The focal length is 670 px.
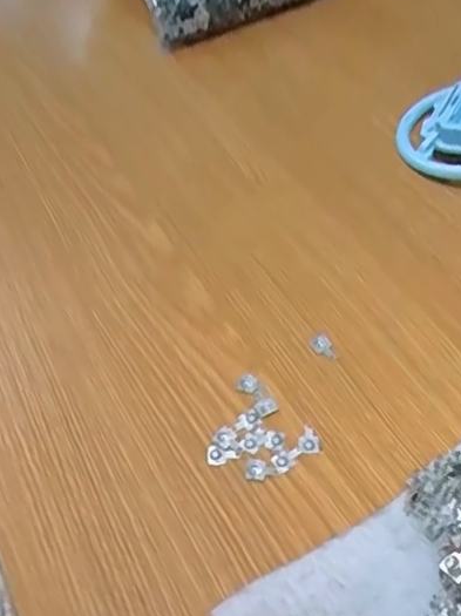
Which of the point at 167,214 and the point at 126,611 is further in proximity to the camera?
the point at 167,214

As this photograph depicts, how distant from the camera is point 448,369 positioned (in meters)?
0.35

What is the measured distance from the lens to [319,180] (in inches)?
18.50

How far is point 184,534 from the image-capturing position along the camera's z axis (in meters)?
0.30

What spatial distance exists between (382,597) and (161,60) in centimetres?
49.3

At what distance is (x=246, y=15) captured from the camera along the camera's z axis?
2.001 feet

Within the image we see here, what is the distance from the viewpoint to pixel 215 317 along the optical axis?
1.262 ft

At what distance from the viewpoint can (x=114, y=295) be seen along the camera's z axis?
39.7 cm

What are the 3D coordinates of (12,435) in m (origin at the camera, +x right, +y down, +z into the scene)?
(-0.112, 0.066, 0.344)

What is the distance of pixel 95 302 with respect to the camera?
393 mm

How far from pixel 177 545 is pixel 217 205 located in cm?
25.0

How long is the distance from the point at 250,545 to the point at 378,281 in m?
0.18

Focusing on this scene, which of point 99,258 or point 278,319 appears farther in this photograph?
point 99,258

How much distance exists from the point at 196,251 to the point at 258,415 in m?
0.14

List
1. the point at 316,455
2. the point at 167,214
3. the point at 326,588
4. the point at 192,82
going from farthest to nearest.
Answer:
the point at 192,82
the point at 167,214
the point at 316,455
the point at 326,588

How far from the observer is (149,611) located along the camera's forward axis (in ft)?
0.91

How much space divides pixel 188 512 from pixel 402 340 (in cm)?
15.0

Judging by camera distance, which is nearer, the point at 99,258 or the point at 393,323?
the point at 393,323

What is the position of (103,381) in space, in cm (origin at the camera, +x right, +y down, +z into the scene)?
(-6.7, 3.9, 35.5)

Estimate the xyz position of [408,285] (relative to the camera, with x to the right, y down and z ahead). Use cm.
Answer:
(10.7, -1.3, 39.5)

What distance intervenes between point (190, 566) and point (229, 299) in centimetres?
16.1

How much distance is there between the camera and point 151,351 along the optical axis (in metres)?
0.37

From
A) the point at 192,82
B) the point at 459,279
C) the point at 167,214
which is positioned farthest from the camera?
the point at 192,82
